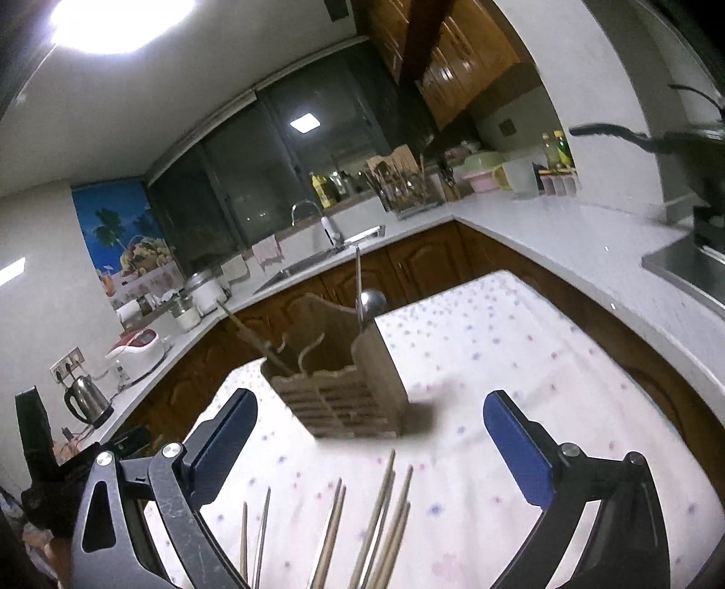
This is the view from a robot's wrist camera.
Question: For this image, determine the depth of the spoon seen at 372,301.
Answer: 0.32 m

Question: What's the camera's distance to the spot at pixel 480,476?
Answer: 0.22 m

Question: Please tell me whether the spot at pixel 478,341 or the spot at pixel 409,153 is farther from the camera.
Answer: the spot at pixel 409,153

Question: Any idea how far the spoon seen at 372,301 is from the spot at pixel 385,127?
Answer: 1.85 m

Question: Let me know the depth of the spot at pixel 310,108.
Answer: 1.63 m

Question: Please determine how far apart the spot at pixel 480,476 and the spot at pixel 409,153 are.
Answer: 1.71 m

Question: Given the spot at pixel 385,127 and the spot at pixel 341,254, return the one closer to the camera.
Answer: the spot at pixel 341,254

